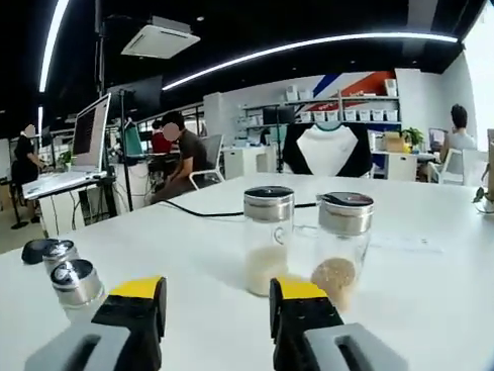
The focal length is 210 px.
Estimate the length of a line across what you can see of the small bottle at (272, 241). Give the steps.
Physical size ≈ 4.8 cm
Edges: (245, 241), (289, 241)
Size in the image = 289 - 245 = 44 px
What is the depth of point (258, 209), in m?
0.212
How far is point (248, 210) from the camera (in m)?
0.222
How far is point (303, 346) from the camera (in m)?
0.049
